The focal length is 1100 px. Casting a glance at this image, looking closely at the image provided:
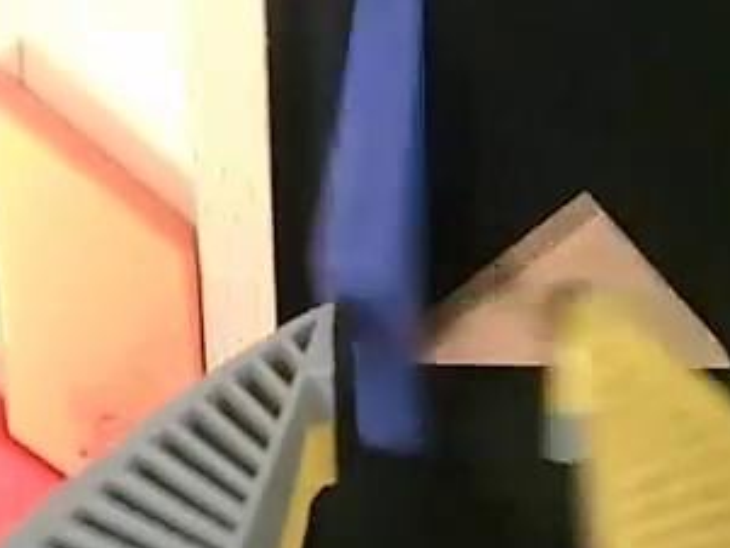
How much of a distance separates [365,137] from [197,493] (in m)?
0.043

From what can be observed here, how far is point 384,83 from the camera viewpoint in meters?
0.124

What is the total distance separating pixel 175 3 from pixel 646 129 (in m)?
0.064

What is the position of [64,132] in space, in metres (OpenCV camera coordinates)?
(-0.037, -0.017, 0.136)

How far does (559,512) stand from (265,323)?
0.056 meters

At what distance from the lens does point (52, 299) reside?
0.459 feet

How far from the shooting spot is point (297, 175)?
0.145 metres

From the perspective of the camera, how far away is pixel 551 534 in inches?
6.66

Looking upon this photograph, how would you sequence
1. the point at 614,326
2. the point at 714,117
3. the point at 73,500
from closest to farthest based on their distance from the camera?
the point at 73,500 → the point at 614,326 → the point at 714,117

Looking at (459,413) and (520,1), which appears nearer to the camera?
(520,1)

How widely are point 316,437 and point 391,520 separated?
0.057 m

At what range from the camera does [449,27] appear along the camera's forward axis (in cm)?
13.9

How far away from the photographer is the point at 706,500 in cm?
9.8

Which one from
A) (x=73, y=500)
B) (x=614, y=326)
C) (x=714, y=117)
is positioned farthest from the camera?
(x=714, y=117)

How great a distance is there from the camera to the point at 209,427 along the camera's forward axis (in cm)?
10.7

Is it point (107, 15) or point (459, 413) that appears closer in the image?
point (107, 15)

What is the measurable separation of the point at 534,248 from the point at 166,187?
0.050 m

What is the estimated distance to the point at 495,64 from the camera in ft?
0.464

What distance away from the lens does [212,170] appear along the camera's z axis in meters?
0.136

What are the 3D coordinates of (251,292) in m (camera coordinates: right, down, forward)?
(-0.015, 0.002, 0.143)

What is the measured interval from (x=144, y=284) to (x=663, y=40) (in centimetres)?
7.4

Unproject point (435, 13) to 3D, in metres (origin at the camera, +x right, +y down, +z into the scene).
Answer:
(0.009, -0.033, 0.138)

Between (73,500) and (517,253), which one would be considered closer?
(73,500)
